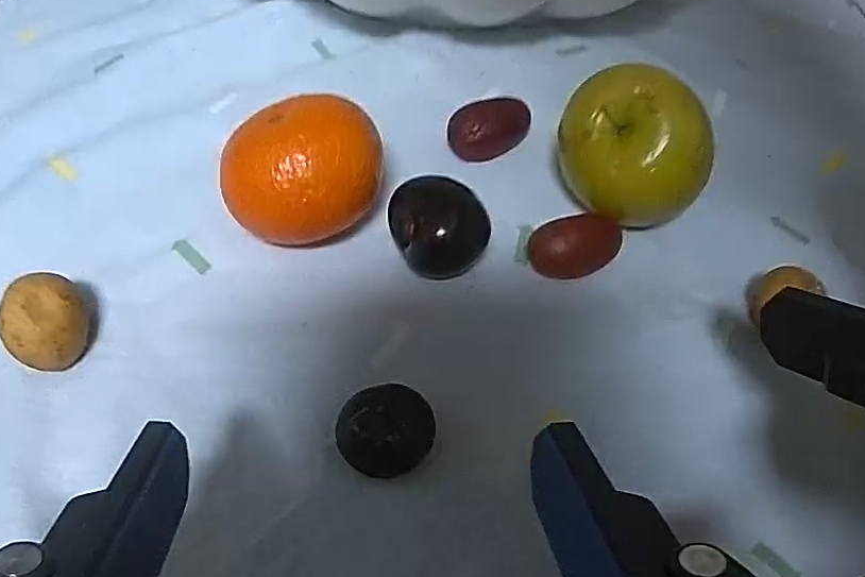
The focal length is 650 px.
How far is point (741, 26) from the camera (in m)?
0.27
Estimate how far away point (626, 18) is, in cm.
26.9
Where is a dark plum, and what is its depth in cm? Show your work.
Pixel: (439, 228)
Edges: (415, 177), (463, 273)
Apparent span = √((463 - 415)² + (273 - 177)²) = 107 px
Physical span ≈ 2.9 cm
Depth = focal length · physical span / apparent span = 650 · 2.9 / 107 = 17.6 cm
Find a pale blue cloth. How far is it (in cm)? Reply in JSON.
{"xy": [176, 53], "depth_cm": 25.1}
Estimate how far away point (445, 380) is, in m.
0.16
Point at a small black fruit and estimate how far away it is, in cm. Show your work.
Pixel: (386, 430)
Edges: (335, 443), (434, 421)
Apparent span = √((434 - 335)² + (443 - 421)²) = 101 px
Physical span ≈ 2.3 cm
Depth = focal length · physical span / apparent span = 650 · 2.3 / 101 = 14.8 cm
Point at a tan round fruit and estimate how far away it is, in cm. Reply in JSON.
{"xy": [46, 321], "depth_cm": 15.3}
